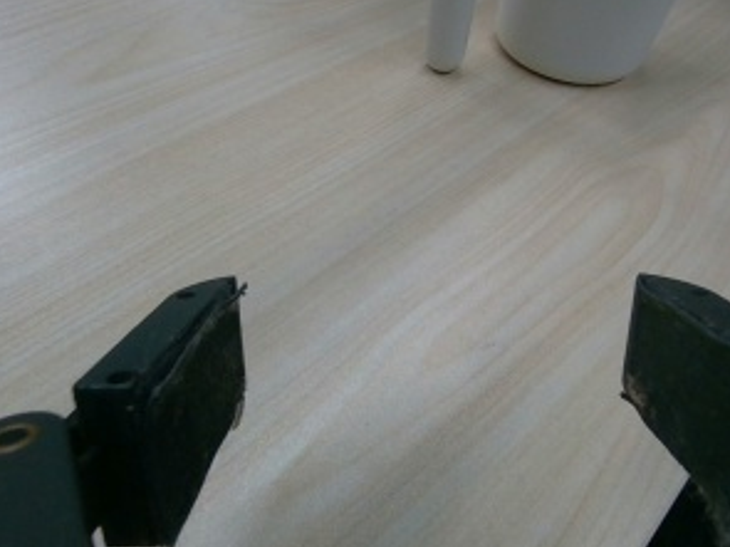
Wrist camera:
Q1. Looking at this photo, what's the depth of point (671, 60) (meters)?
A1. ~0.250 metres

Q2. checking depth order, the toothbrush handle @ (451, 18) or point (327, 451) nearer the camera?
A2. point (327, 451)

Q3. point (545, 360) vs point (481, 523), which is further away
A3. point (545, 360)

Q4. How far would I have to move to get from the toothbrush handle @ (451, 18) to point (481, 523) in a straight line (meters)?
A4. ~0.184 metres

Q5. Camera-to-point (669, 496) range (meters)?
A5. ~0.126 metres

